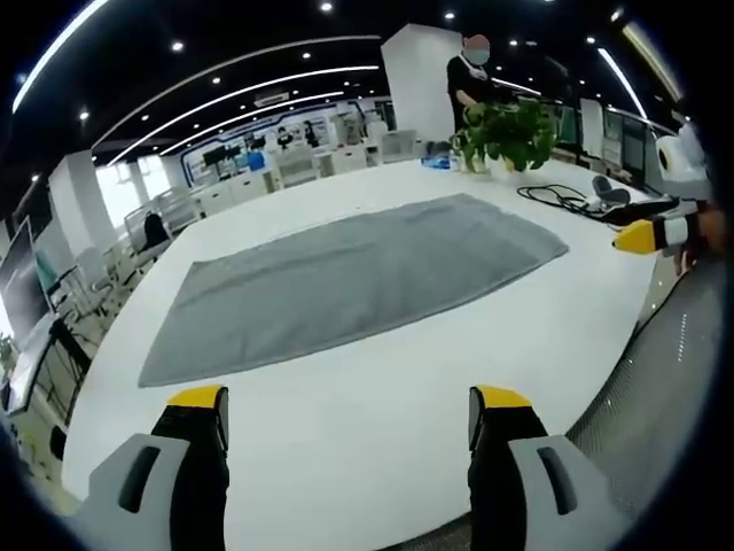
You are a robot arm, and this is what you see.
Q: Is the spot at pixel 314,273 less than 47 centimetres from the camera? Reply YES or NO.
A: YES
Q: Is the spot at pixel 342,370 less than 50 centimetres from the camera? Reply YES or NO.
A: YES
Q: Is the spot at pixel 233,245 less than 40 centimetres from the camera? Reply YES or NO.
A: NO
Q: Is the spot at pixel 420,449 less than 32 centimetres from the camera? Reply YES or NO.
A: YES
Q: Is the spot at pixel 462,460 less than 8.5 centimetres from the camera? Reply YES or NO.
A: NO
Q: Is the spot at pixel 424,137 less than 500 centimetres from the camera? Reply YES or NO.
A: YES
